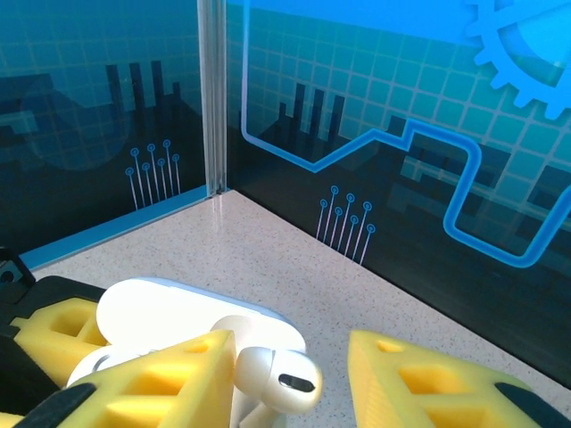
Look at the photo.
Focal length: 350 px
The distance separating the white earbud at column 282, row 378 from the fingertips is 0.008 meters.
